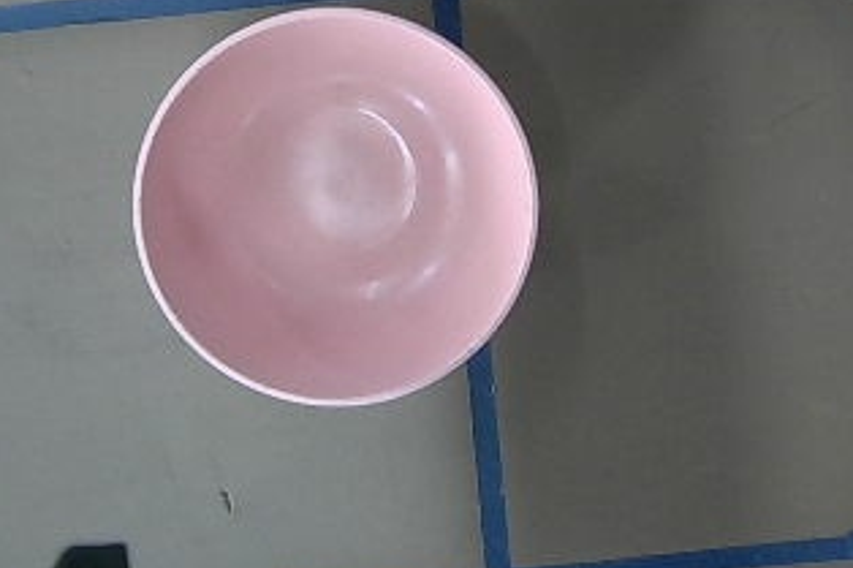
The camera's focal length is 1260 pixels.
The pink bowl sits 0.459 metres from the camera.
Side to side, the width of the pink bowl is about 0.133 metres.
